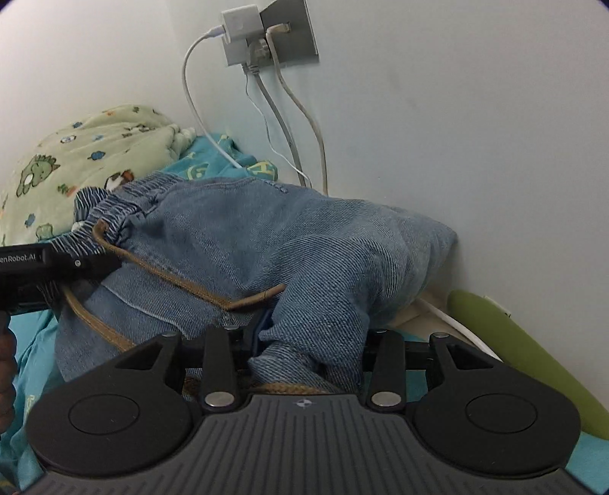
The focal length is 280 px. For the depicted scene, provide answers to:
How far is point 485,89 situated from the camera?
0.114m

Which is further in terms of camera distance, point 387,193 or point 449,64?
point 387,193

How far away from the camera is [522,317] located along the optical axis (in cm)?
15.5

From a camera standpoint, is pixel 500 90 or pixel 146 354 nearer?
pixel 146 354

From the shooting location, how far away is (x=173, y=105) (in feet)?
3.463

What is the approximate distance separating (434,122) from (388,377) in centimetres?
16.1

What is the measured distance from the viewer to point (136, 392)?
0.052 meters

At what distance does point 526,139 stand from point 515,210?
4.5cm

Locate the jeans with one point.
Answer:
[305,236]

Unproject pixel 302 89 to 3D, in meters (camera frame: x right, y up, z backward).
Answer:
(-0.004, 0.176, -0.280)

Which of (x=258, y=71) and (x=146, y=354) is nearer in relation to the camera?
(x=146, y=354)

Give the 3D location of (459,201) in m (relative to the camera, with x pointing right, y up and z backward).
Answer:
(0.105, 0.032, -0.173)

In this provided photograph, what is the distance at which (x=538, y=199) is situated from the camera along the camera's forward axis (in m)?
0.116

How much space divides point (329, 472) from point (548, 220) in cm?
16.1

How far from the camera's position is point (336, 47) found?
198 mm

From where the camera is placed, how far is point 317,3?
0.180m

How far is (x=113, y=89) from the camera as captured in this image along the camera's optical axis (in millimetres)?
878

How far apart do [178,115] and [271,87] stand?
3.244ft
